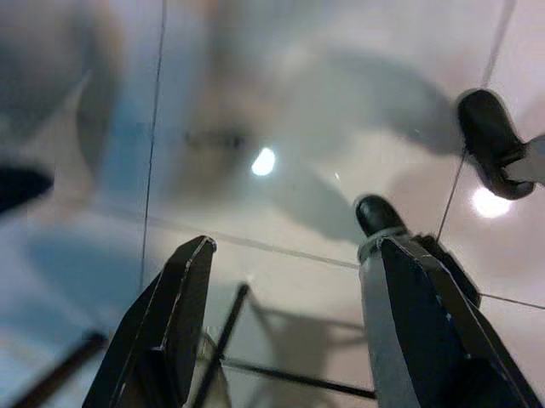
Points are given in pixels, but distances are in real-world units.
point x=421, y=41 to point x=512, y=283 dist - 456 mm.
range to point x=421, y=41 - 566 mm.
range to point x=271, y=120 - 635 mm.
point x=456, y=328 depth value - 71 mm.
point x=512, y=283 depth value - 610 mm.
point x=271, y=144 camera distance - 644 mm.
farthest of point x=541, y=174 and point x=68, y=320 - Point x=68, y=320.
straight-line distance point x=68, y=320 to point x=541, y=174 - 992 mm.
